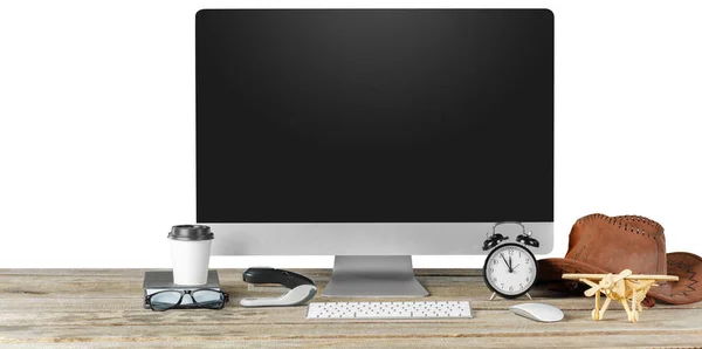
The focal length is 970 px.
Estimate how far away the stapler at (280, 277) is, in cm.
279.3
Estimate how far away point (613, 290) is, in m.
2.537
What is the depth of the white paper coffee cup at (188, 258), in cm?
274.8
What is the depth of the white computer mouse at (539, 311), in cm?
249.0
